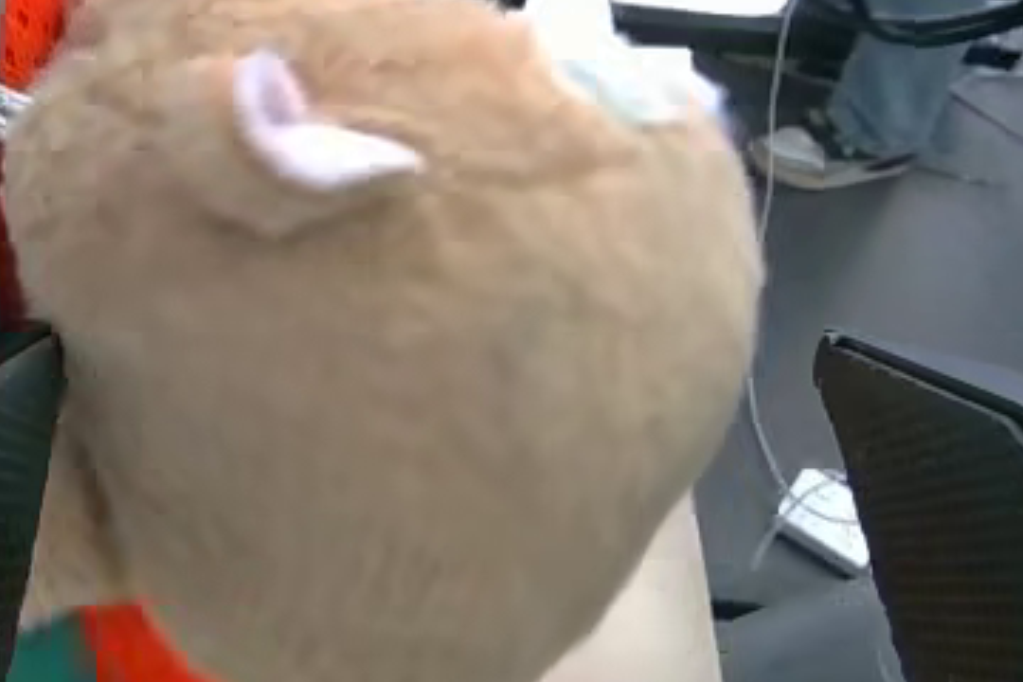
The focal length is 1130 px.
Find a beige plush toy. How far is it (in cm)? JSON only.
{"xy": [399, 279], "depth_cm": 9.0}
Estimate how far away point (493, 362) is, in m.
0.090
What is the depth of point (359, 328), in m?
0.091
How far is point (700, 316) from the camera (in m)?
0.094
